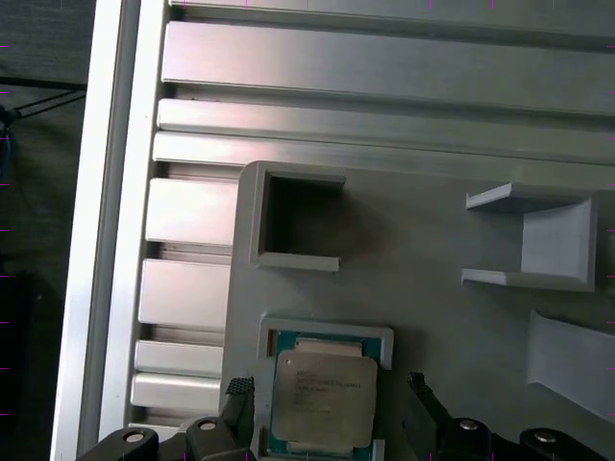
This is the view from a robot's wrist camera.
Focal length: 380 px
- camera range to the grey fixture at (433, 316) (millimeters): 176
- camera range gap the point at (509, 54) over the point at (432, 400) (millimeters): 67
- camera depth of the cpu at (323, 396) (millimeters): 160
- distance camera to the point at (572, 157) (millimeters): 185
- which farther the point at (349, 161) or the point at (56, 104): point at (56, 104)
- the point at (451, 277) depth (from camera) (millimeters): 176
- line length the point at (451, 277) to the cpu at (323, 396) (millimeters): 79
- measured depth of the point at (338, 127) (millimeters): 187
